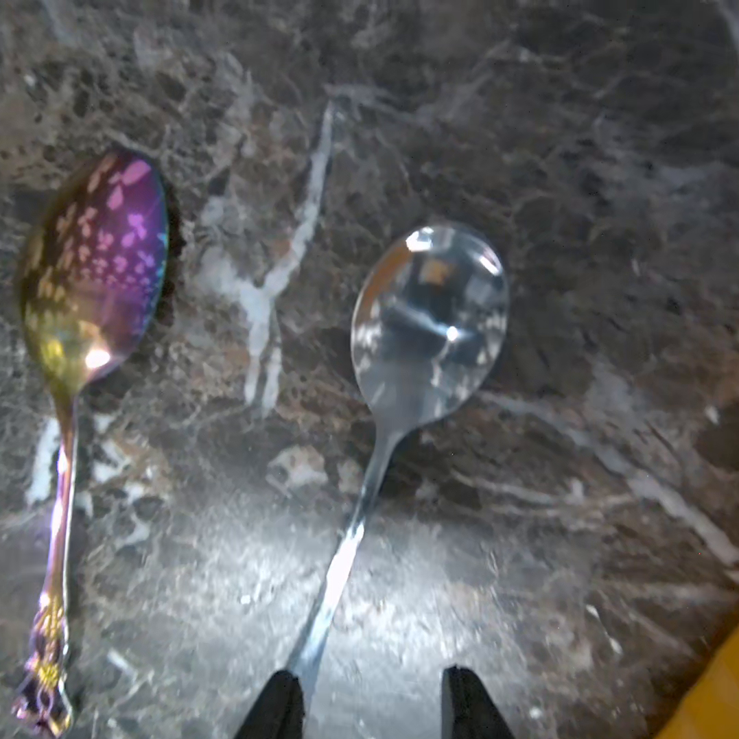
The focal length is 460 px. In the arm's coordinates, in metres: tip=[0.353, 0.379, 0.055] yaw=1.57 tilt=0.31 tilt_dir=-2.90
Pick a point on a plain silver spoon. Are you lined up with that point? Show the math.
Plain silver spoon: pixel (435, 298)
Going straight down, the gripper lands at: (379, 589)
Offset right in the image ≈ 0.012 m
Offset up in the image ≈ 0.075 m
Image right, in the arm's axes = (cos(yaw), sin(yaw)) = (cos(1.57), sin(1.57)) = (0.001, 1.000)
Image up, in the arm's axes = (-sin(yaw), cos(yaw)) = (-1.000, 0.001)
Move = offset right × image right + offset up × image up = 0.012 × (0.001, 1.000) + 0.075 × (-1.000, 0.001) = (-0.075, 0.012) m
New position = tip + move = (0.353, 0.379) + (-0.075, 0.012) = (0.278, 0.391) m
Length of the move = √((-0.075)² + 0.012²) = 0.076 m
Lined up (within 0.02 m)? 0.076 ≥ 0.02, so no
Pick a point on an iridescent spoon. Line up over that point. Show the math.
Iridescent spoon: pixel (96, 247)
Going straight down, the gripper lands at: (379, 589)
Offset right in the image ≈ -0.066 m
Offset up in the image ≈ 0.085 m
Image right, in the arm's axes = (cos(yaw), sin(yaw)) = (cos(1.57), sin(1.57)) = (0.001, 1.000)
Image up, in the arm's axes = (-sin(yaw), cos(yaw)) = (-1.000, 0.001)
Move = offset right × image right + offset up × image up = -0.066 × (0.001, 1.000) + 0.085 × (-1.000, 0.001) = (-0.085, -0.066) m
New position = tip + move = (0.353, 0.379) + (-0.085, -0.066) = (0.268, 0.313) m
Length of the move = √((-0.085)² + (-0.066)²) = 0.108 m
Lined up already (within 0.02 m)? 0.108 ≥ 0.02, so no
